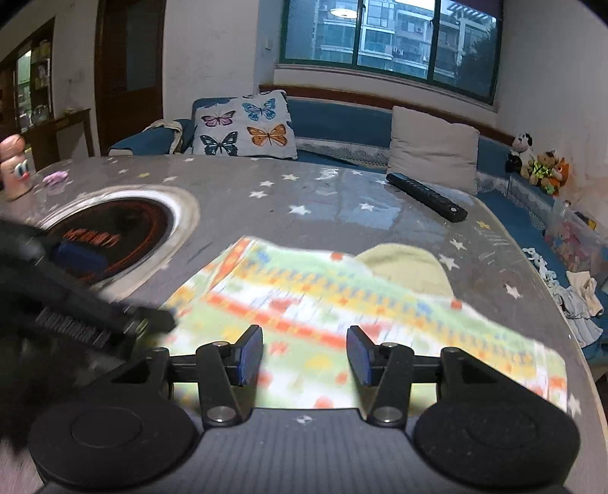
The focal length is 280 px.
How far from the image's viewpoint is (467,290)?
251 millimetres

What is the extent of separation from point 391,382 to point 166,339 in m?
0.142

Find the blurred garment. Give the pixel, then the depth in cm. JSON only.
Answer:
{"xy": [342, 304], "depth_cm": 19.3}

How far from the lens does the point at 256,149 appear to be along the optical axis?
1468 millimetres

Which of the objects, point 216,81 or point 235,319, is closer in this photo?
point 235,319

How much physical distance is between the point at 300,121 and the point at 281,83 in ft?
2.698

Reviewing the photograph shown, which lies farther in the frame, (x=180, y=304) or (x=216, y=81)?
(x=216, y=81)

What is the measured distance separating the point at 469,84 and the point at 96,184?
2.869 metres

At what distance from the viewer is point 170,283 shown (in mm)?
228

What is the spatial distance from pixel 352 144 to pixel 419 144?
0.427m

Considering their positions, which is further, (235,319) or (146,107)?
(146,107)

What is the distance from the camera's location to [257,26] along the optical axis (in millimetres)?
1412

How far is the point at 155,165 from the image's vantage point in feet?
1.619

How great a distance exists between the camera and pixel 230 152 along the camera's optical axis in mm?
1438

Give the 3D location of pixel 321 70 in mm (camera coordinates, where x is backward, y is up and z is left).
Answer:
(-1986, 1639, -139)

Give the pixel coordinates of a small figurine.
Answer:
(15, 167)

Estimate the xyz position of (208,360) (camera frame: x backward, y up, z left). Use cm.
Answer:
(-8.3, -3.1, 3.1)

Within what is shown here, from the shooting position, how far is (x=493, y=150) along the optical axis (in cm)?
147.7

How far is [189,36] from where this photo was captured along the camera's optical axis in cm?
145.2
